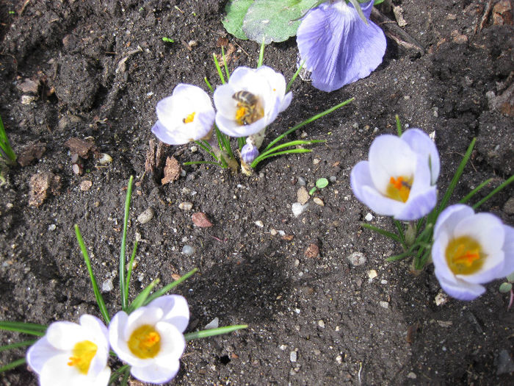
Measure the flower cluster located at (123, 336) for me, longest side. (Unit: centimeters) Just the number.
7.0
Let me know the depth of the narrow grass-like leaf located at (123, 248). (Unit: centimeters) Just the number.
29.8
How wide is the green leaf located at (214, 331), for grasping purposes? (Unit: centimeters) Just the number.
0.3
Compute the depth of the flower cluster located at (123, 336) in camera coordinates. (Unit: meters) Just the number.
0.259
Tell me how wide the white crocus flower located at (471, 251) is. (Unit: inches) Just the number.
1.5
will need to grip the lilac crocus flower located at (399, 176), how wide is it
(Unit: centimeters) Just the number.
4.1
